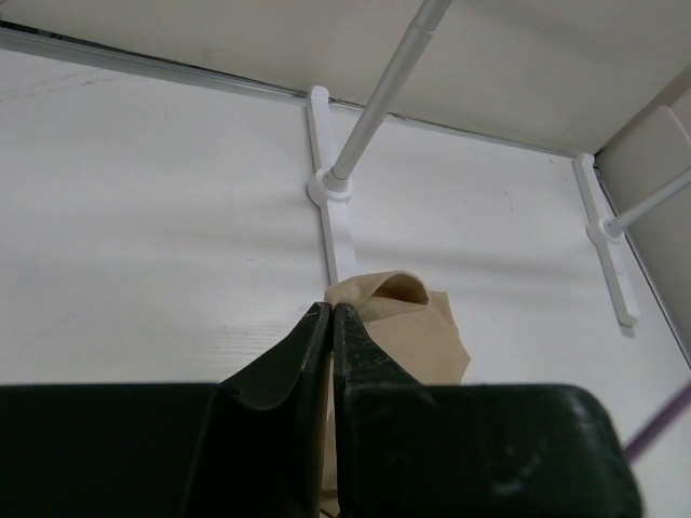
At what distance from the camera does the point at (477, 172) appear?
Options: 0.398 metres | 1.302 metres | 2.356 metres | 0.720 metres
=> 0.720 metres
Estimate depth: the point at (207, 38).
Options: 0.574 metres | 6.034 metres | 2.755 metres | 1.258 metres
=> 0.574 metres
Is it the case that the point at (104, 140) is closer to the camera than the point at (316, 342)?
Options: Yes | No
=> No
